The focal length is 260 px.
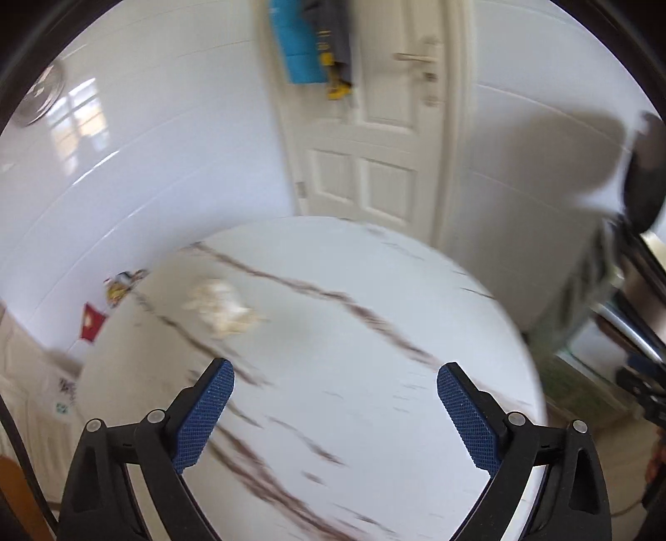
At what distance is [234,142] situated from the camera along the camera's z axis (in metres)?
1.091

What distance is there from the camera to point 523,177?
58.3cm

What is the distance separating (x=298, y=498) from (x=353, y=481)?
4.3cm

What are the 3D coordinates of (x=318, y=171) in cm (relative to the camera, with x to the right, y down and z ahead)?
(-8.3, -59.1, 135.8)

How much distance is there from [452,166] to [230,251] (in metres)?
0.763

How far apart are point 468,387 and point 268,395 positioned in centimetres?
16.9

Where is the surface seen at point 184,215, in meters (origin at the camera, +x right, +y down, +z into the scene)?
(-0.718, -0.308, 1.097)

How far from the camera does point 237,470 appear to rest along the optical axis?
0.158 m

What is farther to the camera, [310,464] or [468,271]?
[468,271]

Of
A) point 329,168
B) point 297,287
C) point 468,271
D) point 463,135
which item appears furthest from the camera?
point 329,168

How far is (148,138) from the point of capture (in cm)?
78.9

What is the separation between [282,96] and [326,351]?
1.374 m

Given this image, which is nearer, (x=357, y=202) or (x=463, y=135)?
(x=463, y=135)

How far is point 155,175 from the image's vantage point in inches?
35.31

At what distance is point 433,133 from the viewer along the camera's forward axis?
2.426 ft

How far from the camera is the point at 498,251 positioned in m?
0.807

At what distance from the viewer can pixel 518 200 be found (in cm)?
64.0

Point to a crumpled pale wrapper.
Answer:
(220, 310)
